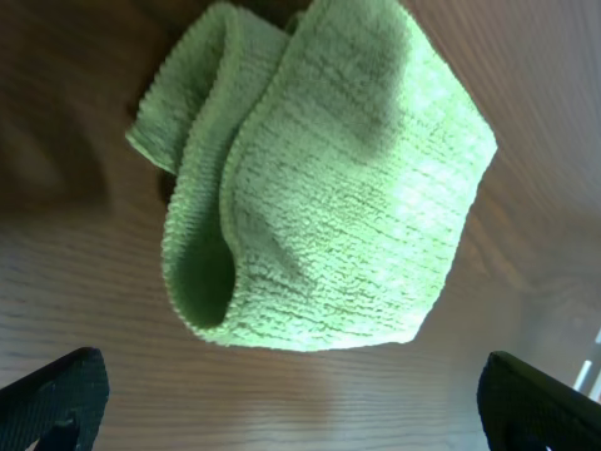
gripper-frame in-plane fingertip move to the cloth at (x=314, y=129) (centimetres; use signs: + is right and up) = 0.9, 4.3
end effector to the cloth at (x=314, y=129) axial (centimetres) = 5.9
